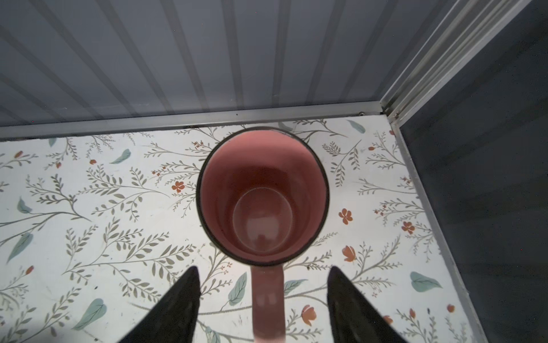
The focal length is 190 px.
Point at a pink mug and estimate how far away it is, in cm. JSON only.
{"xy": [252, 155], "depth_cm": 15.9}
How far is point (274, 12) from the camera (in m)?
0.187
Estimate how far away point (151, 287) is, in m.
0.200
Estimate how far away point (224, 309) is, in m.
0.195
